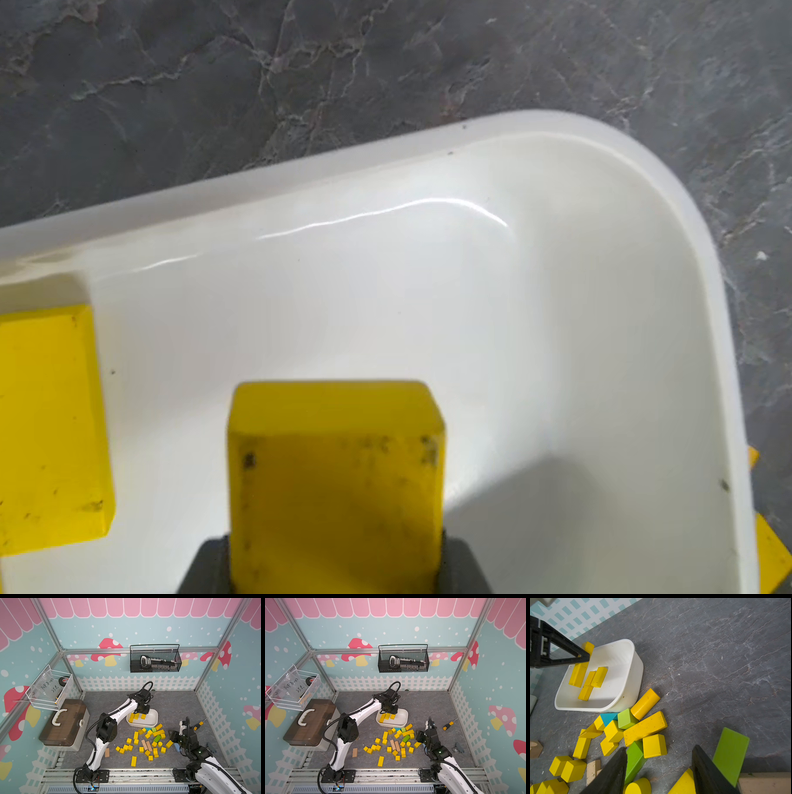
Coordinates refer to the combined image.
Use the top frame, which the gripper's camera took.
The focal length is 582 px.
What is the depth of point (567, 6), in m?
0.193
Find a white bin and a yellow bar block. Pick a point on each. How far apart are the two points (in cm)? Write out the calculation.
White bin: pixel (572, 146), depth ≈ 12.9 cm
Yellow bar block: pixel (334, 466), depth ≈ 8.0 cm
Gap in the image plane ≈ 7.3 cm
Depth gap = 12.9 - 8.0 = 4.9 cm
Distance = √(gap in the image plane² + depth gap²) = √(7.3² + 4.9²) = 8.8 cm
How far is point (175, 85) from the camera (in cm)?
17.2
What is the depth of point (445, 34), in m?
0.186
